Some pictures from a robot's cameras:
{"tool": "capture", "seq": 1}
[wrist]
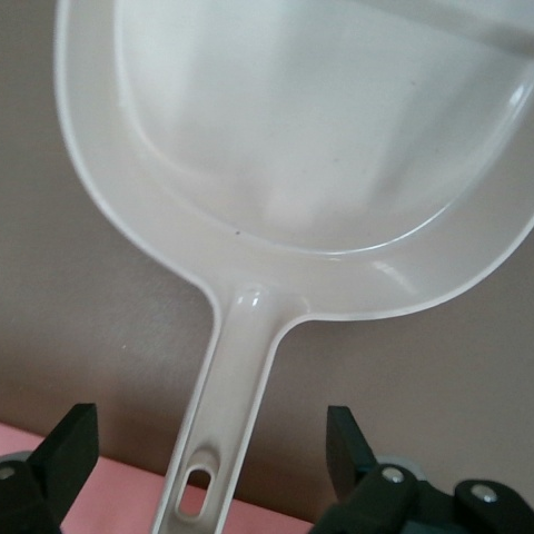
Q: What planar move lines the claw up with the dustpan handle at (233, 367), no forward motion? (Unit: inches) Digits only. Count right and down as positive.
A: 0.3, -0.6
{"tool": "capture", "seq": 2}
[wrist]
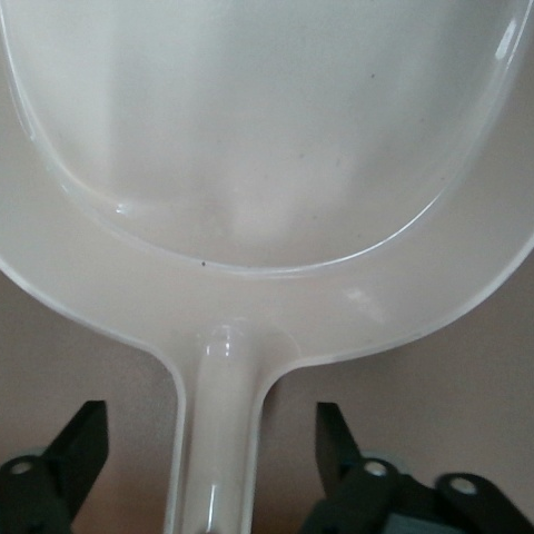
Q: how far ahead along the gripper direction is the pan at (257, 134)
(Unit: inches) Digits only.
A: 1.1
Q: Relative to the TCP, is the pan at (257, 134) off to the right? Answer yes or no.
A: yes
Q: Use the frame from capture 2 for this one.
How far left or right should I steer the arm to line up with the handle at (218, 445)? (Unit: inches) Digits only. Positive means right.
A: 0.1
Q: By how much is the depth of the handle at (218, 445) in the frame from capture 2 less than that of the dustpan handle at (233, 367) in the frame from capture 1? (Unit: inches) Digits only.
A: 1.2
